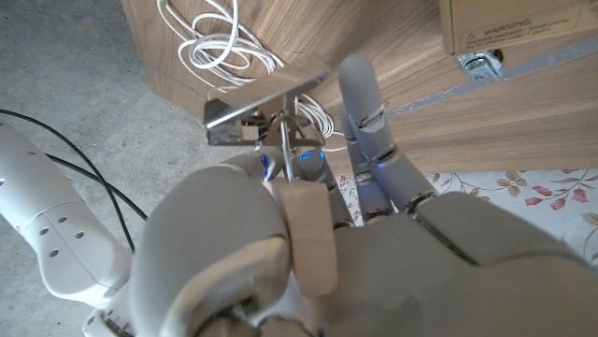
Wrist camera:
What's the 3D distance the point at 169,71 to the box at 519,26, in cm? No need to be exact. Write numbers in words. Sixty-four centimetres.
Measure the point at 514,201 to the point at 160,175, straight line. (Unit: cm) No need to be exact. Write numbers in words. Ninety-seven centimetres.
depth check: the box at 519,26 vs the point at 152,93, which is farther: The point at 152,93.
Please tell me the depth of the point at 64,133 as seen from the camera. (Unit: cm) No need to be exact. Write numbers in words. Sixty-three centimetres.
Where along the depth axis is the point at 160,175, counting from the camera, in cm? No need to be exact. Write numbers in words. Seventy-four centimetres.
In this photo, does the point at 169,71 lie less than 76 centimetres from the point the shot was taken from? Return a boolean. True
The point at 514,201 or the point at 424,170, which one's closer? The point at 514,201.
